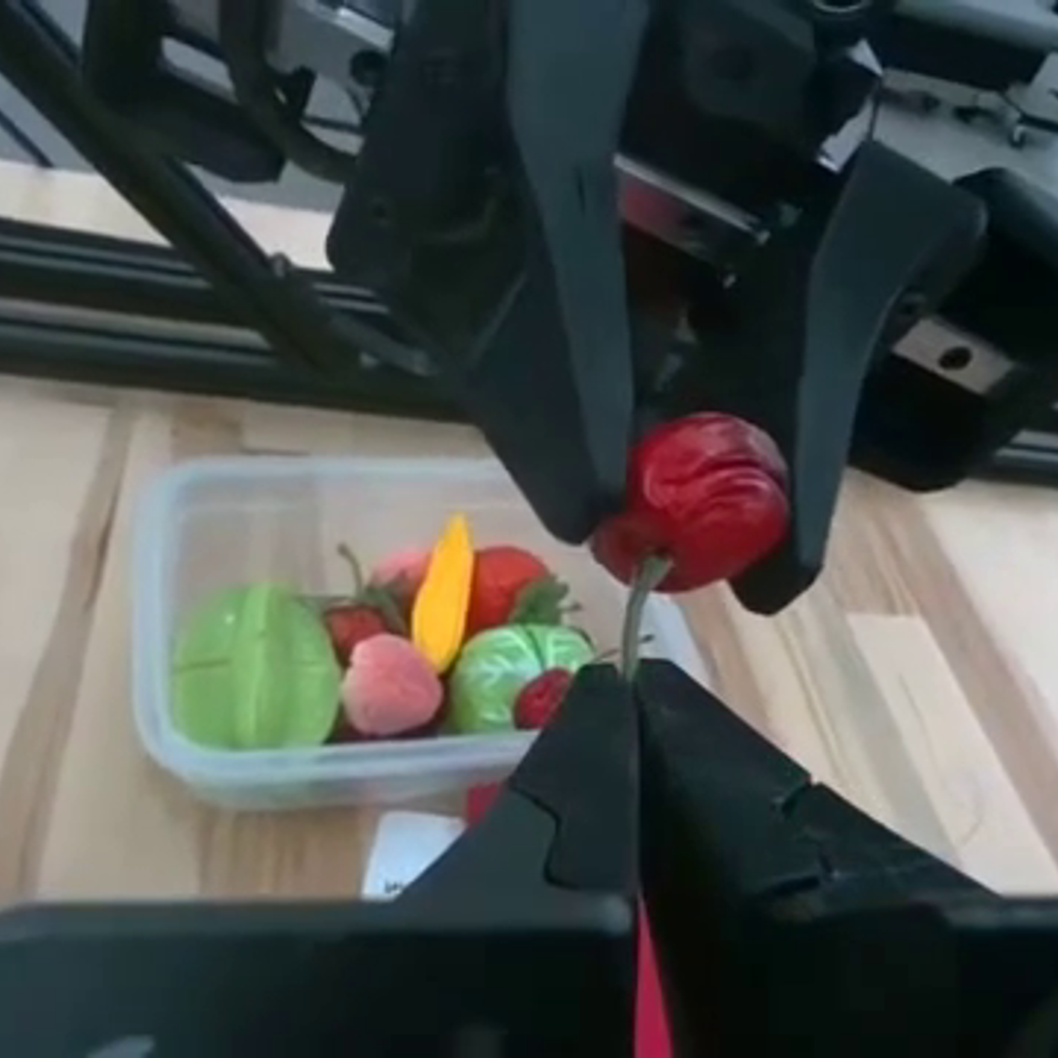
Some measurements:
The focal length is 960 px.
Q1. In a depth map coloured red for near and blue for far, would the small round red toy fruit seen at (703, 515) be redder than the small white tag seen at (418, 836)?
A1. yes

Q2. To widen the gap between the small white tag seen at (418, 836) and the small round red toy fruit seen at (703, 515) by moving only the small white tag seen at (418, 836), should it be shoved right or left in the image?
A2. left

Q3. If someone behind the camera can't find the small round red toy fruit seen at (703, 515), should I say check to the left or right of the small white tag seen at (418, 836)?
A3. right

